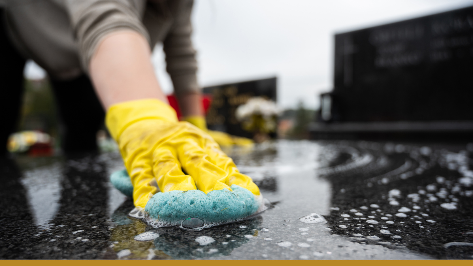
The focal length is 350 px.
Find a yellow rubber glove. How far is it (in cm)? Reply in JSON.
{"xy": [169, 151], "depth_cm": 40.5}
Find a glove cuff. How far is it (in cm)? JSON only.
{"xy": [137, 114], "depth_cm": 46.4}
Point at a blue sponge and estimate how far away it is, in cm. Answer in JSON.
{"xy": [194, 205], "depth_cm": 32.0}
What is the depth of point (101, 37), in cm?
49.9
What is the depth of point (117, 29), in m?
0.504
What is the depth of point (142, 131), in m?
0.441
